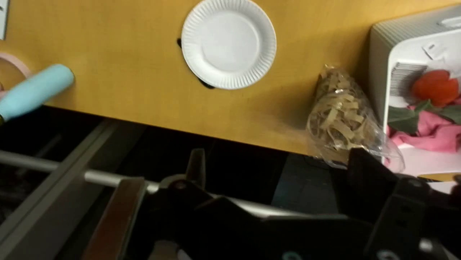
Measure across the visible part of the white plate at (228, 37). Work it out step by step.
Real size ≈ 22.4 cm
Opposite edges: (181, 44), (276, 44)
Size in the image = 276 - 181 = 95 px
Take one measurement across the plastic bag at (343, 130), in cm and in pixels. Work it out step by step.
Real size ≈ 13.4 cm
Opposite edges: (317, 147), (373, 112)
Size in the image = sqrt((373 - 317)^2 + (147 - 112)^2) = 66 px
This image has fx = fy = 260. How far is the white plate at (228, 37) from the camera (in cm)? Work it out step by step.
Distance from the camera = focal length * real size / size in the image = 260 * 22.4 / 95 = 61.3 cm
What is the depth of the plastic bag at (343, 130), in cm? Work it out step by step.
Distance from the camera = focal length * real size / size in the image = 260 * 13.4 / 66 = 52.8 cm
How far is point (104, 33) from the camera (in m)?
0.671
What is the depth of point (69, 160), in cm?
78.7
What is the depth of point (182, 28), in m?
0.630
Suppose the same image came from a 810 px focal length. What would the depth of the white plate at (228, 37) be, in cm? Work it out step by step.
Distance from the camera = focal length * real size / size in the image = 810 * 22.4 / 95 = 191.0 cm
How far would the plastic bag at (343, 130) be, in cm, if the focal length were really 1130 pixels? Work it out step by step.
Distance from the camera = focal length * real size / size in the image = 1130 * 13.4 / 66 = 229.4 cm
